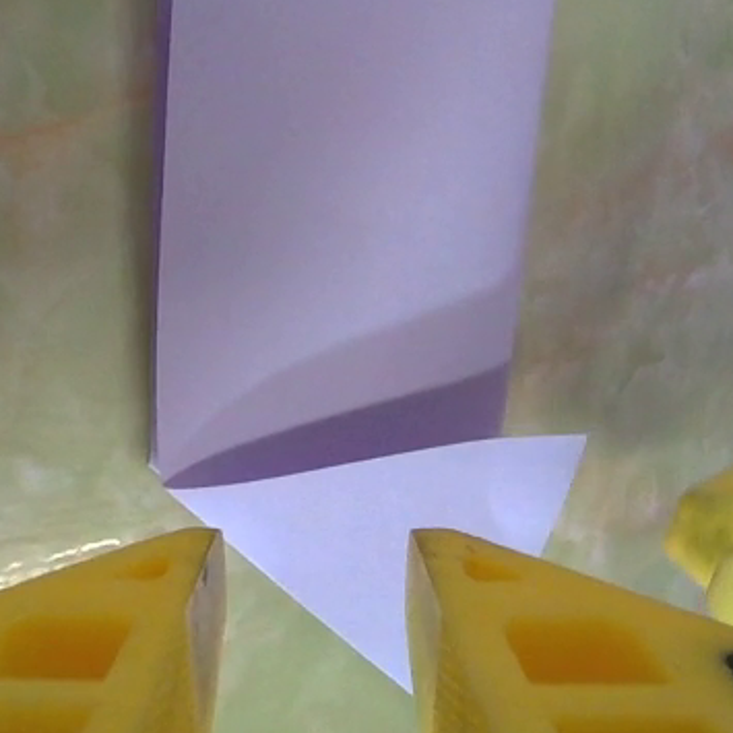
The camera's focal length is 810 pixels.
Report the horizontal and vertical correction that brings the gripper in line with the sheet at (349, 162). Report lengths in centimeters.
Move 0.6 centimetres to the right and 1.1 centimetres up to align with the sheet.
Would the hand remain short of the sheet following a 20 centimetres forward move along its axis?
no
